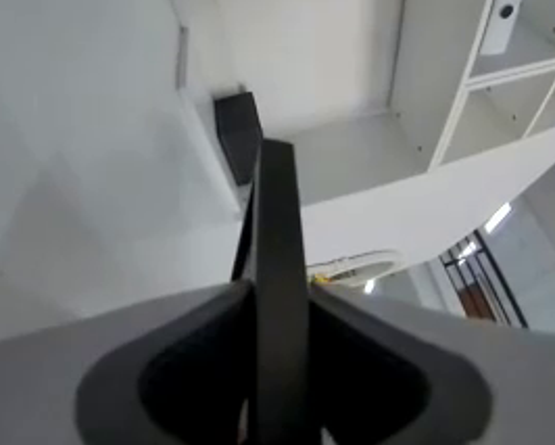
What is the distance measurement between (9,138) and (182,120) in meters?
0.357

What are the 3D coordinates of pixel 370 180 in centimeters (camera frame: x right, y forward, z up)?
(23.7, 78.4, 10.0)

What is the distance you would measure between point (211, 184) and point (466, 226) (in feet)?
6.938

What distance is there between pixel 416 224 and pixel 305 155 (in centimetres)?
118.0

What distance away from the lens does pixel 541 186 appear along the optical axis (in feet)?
14.334

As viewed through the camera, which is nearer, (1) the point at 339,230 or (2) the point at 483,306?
(1) the point at 339,230

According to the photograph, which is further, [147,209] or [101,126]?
[147,209]

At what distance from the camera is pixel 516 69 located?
1.627 ft

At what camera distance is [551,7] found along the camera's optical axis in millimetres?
457

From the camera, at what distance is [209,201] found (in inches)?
22.48

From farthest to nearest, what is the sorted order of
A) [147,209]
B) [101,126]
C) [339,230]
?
[339,230], [147,209], [101,126]

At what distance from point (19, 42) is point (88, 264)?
138 millimetres

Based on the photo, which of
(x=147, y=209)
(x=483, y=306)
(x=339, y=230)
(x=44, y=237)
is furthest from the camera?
(x=483, y=306)

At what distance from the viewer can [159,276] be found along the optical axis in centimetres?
29.8

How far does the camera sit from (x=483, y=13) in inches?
14.44

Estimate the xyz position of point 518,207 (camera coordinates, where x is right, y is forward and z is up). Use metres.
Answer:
(4.266, 4.899, 0.019)

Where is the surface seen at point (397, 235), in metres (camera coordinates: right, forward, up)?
(0.700, 1.828, -0.094)

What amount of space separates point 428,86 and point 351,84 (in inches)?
8.47

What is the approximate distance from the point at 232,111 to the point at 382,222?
116.2cm

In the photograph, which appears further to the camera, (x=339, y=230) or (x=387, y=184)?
(x=339, y=230)

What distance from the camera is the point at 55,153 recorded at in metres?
0.162

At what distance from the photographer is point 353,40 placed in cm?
63.7

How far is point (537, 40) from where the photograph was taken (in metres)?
0.513
